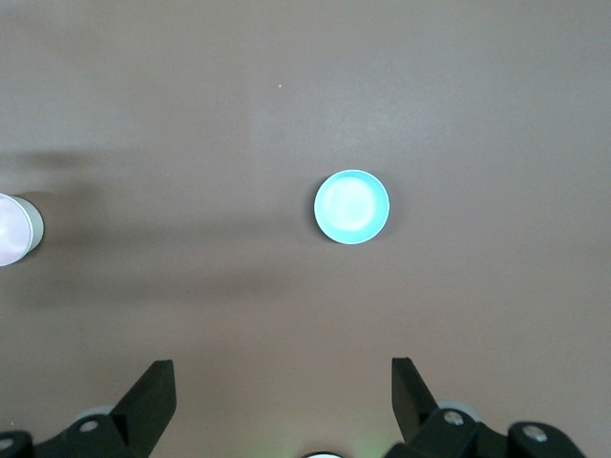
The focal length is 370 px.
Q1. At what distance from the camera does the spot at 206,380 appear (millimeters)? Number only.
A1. 695

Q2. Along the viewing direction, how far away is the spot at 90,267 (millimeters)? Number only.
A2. 656

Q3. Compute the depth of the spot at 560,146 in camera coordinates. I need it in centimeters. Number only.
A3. 61.6

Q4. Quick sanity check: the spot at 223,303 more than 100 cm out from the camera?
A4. nope

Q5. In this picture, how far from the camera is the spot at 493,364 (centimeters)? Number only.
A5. 69.0

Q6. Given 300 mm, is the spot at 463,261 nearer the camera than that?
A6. nope

